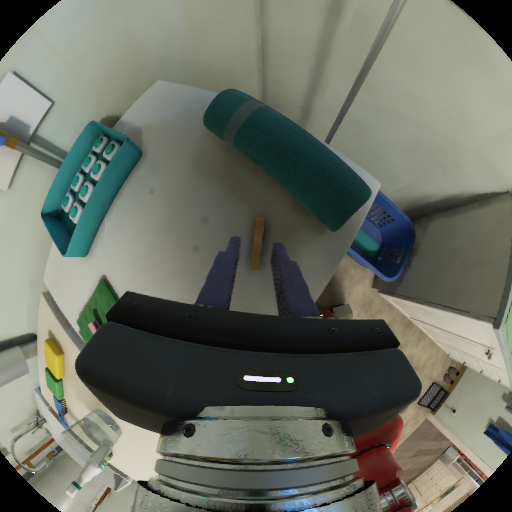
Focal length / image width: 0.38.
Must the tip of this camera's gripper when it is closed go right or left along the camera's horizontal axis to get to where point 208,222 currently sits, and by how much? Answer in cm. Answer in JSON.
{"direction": "left", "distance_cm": 7.0}

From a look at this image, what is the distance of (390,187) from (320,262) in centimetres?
102.7

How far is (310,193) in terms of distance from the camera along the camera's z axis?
20.6cm

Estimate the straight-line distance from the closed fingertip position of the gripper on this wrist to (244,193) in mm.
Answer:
109

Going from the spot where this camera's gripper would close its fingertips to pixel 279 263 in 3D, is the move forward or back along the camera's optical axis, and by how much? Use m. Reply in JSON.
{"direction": "back", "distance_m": 0.051}

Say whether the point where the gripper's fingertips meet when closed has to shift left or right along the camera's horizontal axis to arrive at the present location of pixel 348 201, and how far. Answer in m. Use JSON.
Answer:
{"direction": "right", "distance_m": 0.102}

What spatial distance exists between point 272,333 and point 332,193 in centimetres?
17.7

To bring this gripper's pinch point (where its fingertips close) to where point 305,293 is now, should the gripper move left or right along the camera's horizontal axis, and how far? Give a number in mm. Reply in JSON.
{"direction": "right", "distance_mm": 31}

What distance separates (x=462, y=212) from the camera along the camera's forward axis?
534mm

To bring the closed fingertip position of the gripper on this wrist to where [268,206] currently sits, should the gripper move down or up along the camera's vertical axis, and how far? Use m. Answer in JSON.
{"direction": "up", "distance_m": 0.065}

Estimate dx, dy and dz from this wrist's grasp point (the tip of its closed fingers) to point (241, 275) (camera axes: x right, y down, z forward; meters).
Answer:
(-0.021, 0.034, 0.063)

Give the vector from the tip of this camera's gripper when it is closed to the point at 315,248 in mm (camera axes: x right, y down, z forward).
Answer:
(85, -4, 61)

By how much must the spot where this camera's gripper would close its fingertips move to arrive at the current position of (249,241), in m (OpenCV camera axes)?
(-0.009, -0.014, 0.064)

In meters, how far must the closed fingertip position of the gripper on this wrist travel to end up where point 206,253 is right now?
0.10

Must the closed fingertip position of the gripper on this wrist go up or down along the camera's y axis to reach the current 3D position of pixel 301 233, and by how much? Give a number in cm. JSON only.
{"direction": "up", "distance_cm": 2.5}

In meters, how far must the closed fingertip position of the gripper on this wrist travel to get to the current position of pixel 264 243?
0.07

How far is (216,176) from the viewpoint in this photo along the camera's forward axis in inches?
10.87

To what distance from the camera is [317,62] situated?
0.47 meters

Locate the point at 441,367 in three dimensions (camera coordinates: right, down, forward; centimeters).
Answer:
(182.0, 109.4, 103.9)

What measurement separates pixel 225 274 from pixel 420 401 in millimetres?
2342
